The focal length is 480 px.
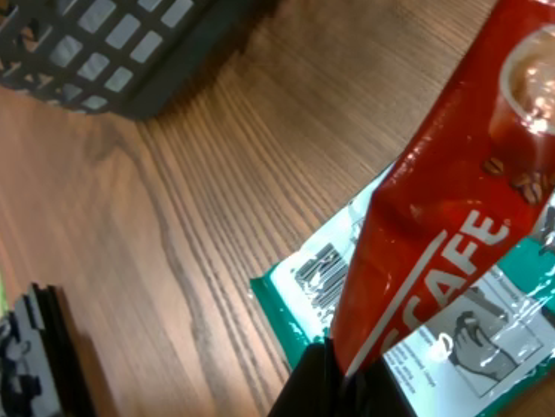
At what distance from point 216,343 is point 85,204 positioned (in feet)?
0.659

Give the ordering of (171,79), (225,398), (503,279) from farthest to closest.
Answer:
1. (171,79)
2. (225,398)
3. (503,279)

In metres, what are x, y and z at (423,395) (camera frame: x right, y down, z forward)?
(0.072, 0.092, 0.232)

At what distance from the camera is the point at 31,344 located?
389 mm

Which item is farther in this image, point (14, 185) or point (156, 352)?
point (14, 185)

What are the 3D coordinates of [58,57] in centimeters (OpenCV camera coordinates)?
(-15.0, -10.5, 35.3)

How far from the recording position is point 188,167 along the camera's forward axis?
387mm

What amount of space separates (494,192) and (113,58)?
352 mm

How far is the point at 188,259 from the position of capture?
0.360 m

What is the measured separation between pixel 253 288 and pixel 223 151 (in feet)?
0.394

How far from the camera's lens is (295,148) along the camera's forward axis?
0.332 metres

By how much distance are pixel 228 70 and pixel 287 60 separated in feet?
0.189

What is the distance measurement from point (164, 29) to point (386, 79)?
0.571ft

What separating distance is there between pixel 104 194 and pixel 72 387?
0.155 metres

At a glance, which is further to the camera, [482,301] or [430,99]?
[430,99]

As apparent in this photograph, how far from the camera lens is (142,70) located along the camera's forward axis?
385 mm

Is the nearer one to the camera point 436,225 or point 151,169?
point 436,225

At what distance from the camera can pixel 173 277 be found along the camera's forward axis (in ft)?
1.192

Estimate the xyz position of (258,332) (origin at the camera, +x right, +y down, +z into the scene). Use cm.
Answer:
(-1.1, 7.7, 30.9)

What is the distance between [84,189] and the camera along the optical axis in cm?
45.6

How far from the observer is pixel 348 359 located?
0.079 meters

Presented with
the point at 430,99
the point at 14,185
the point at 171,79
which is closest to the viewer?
the point at 430,99

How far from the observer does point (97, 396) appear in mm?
374
